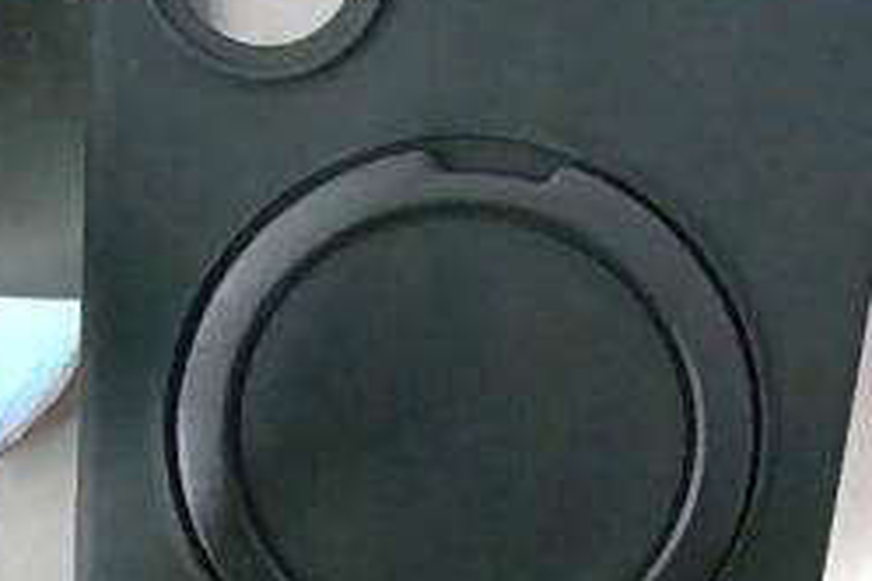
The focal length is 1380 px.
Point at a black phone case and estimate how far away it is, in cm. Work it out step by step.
Position in the image: (474, 285)
Edges: (87, 347), (857, 370)
Apparent size = sqrt((857 - 87)^2 + (370 - 347)^2) = 770 px
Physical size: about 7.2 cm
Distance = focal length * physical size / apparent size = 1380 * 7.2 / 770 = 12.9 cm
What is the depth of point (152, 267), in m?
0.126
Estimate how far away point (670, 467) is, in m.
0.128
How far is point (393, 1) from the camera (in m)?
0.119
